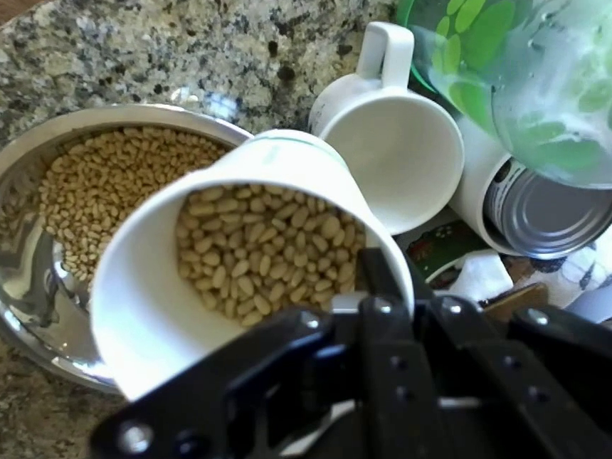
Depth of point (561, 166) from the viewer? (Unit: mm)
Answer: Somewhere near 205 millimeters.
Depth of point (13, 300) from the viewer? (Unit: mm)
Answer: Somewhere near 361 millimeters.
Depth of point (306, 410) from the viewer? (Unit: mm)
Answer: Somewhere near 123 millimeters.
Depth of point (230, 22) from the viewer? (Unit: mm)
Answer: Somewhere near 349 millimeters.
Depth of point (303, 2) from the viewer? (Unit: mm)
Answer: Somewhere near 349 millimeters.
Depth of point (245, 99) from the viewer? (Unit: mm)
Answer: Somewhere near 377 millimeters.
